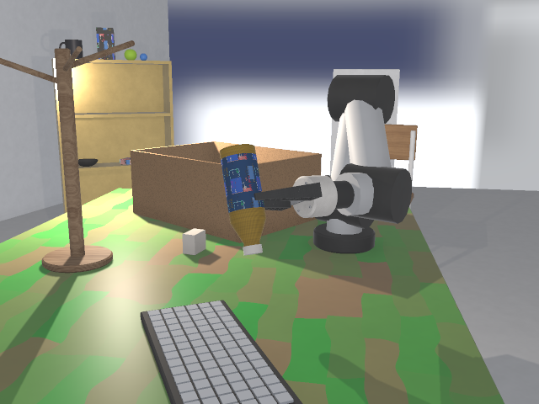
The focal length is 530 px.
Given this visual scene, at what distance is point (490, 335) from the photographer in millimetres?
2357

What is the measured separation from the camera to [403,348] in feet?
2.36

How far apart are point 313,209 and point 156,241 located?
17.48 inches

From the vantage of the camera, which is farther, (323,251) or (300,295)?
(323,251)

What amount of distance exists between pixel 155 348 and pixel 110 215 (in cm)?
79.4

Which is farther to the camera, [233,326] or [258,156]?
[258,156]

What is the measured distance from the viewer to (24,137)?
432.9 centimetres

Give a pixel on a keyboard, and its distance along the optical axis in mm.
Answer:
[211, 358], 656 mm

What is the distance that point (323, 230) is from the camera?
115.7 cm

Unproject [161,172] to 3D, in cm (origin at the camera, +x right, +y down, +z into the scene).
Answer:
(-26.9, -7.4, 132.3)

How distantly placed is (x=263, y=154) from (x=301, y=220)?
25.1cm

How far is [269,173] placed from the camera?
1217 mm

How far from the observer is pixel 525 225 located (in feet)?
13.65

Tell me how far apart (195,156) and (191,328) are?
0.89 meters

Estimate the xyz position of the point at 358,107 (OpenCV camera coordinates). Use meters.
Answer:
(0.181, -0.193, 1.085)

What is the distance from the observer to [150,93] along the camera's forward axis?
319.4cm

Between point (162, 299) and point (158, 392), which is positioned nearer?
point (158, 392)

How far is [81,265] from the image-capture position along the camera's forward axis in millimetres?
990
